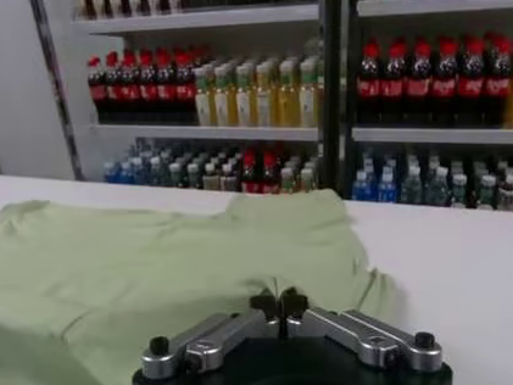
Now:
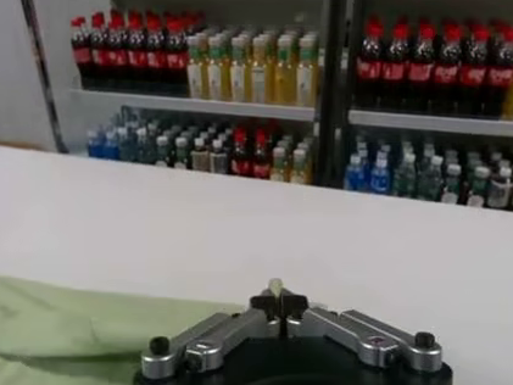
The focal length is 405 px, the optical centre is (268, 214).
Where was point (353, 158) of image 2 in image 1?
[360, 174]
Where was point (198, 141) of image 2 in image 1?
[208, 167]
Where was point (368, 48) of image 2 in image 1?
[366, 67]
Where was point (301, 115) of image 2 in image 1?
[306, 135]
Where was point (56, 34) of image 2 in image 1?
[74, 75]
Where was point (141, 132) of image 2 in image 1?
[155, 160]
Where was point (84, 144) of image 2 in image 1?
[102, 175]
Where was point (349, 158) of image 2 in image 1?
[355, 175]
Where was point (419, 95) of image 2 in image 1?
[420, 109]
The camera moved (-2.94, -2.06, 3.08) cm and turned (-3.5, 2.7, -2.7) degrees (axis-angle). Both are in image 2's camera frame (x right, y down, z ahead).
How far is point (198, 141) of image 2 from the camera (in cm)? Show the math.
In image 1: (208, 167)
Lens distortion: small
Corrected for the turn = (208, 167) rotated by (3.5, -2.7, 2.7) degrees = (191, 138)
Parallax in x = 191 - 198 = -7 px, too small to triangulate
Depth by eye ≈ 142.2 cm
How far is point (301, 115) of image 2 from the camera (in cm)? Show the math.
In image 1: (306, 135)
Lens distortion: small
Corrected for the turn = (306, 135) rotated by (3.5, -2.7, 2.7) degrees = (292, 111)
Parallax in x = 292 - 301 = -9 px, too small to triangulate
Depth by eye ≈ 126.3 cm
